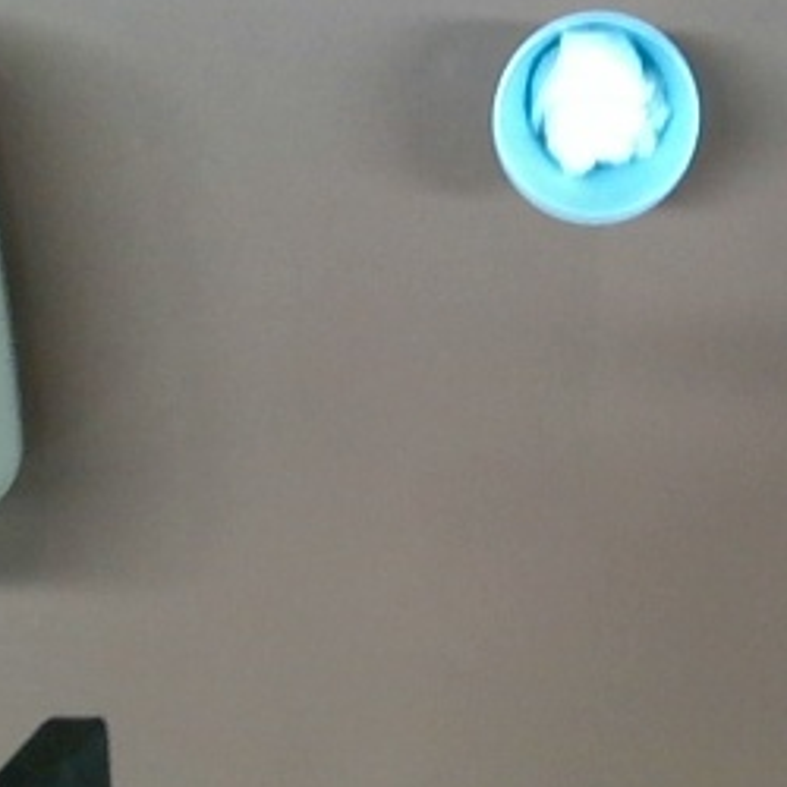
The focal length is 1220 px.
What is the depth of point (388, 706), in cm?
63.3
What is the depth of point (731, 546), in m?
0.60
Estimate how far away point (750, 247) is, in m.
0.55
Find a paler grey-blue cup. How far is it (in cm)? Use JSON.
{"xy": [596, 118], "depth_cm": 50.1}
